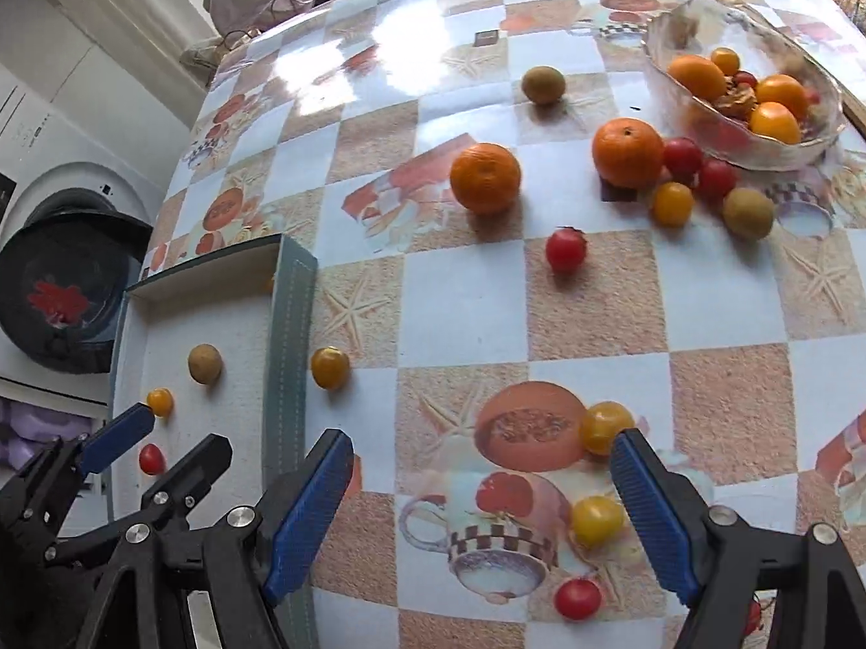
Q: Any idea how wide the red tomato @ (567, 246) is?
A: About 1.9 cm, judging by the image.
Q: i need the depth for the tan round fruit @ (542, 83)
A: Somewhere near 20.3 cm.
Q: Which object lies further away from the lens, the red tomato @ (567, 246) or the yellow tomato @ (596, 518)?
A: My answer is the red tomato.
Q: Estimate how far the red tomato @ (567, 246) lies from the yellow tomato @ (596, 518) in the physical scene.
A: I get 11.8 cm.
